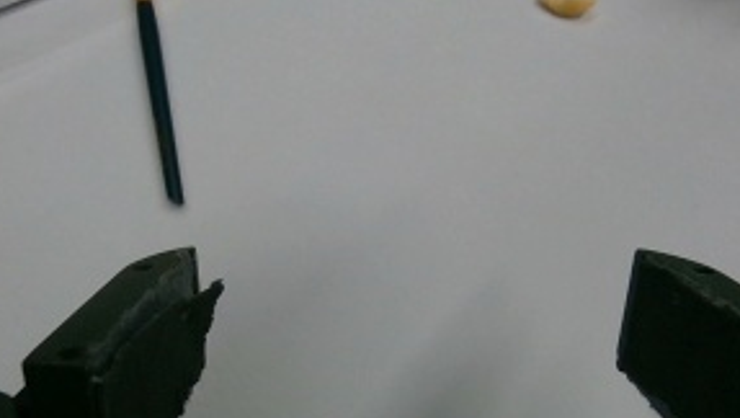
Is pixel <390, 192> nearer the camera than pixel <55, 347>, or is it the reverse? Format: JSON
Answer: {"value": "pixel <55, 347>"}
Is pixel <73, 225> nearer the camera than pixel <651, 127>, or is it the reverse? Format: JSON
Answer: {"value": "pixel <73, 225>"}
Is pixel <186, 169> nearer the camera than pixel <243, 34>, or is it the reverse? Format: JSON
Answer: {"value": "pixel <186, 169>"}
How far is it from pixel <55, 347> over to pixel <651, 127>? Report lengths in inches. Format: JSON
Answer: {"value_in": 9.3}
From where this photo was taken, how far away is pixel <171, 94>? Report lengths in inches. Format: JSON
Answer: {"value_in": 8.4}
